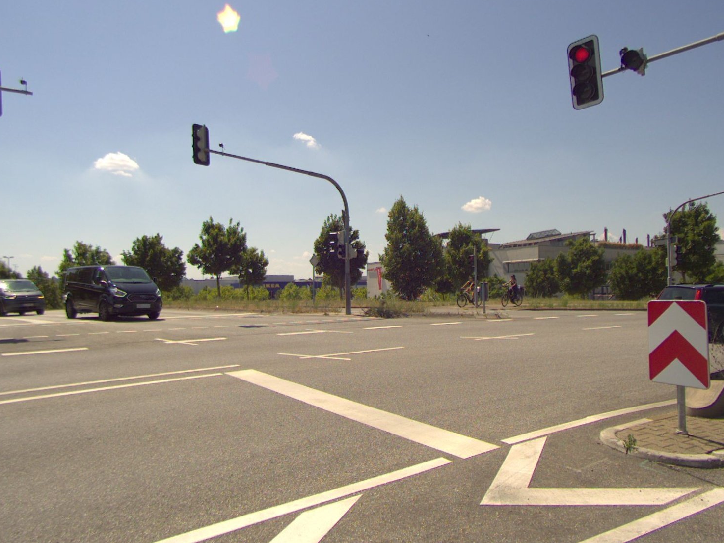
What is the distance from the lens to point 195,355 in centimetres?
839

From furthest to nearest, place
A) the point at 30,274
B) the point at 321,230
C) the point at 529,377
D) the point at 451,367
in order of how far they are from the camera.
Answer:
the point at 30,274
the point at 321,230
the point at 451,367
the point at 529,377

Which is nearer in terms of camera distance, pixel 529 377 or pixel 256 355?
pixel 529 377

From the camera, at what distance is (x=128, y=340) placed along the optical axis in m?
9.94

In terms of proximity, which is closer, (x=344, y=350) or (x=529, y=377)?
(x=529, y=377)

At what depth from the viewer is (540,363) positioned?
28.6ft

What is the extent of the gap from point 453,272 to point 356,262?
952 centimetres

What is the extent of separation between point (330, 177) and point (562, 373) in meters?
14.3

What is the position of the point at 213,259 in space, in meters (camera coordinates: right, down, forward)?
(-14.21, -1.05, 45.36)

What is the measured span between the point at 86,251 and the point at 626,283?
6598 cm

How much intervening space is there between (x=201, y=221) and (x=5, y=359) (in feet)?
136

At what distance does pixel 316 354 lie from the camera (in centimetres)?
896

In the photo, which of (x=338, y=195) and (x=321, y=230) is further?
(x=321, y=230)

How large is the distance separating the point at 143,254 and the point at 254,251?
1298 cm

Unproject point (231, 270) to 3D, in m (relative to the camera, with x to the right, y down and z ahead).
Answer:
(-15.30, -0.10, 55.83)

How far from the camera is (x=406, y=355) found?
29.7 feet

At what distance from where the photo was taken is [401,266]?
127 ft

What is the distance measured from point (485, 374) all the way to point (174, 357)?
511cm

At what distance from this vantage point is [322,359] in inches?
327

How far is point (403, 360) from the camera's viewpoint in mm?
8430

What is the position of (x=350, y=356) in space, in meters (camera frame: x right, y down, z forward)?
(-0.22, 1.48, 8.74)

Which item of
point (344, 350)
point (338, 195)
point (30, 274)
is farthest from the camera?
point (30, 274)

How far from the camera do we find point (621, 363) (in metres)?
8.85
